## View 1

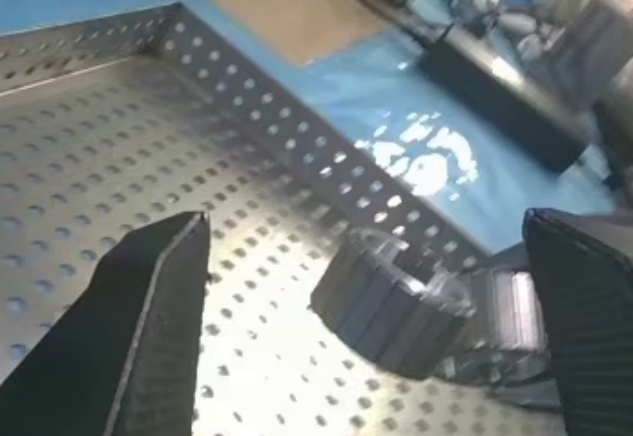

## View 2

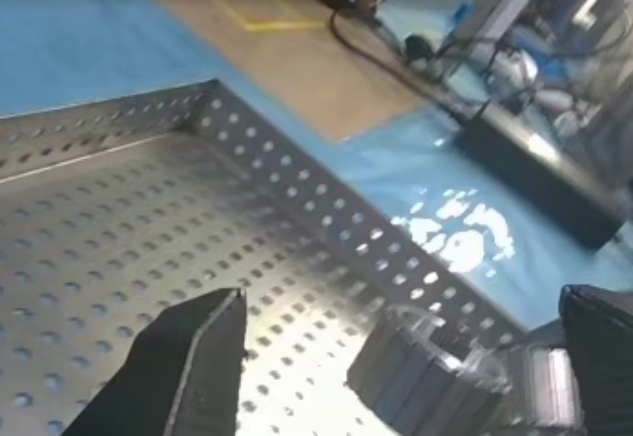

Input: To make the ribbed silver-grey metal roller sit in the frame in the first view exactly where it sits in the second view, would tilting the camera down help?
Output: no
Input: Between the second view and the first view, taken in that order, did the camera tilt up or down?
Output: down
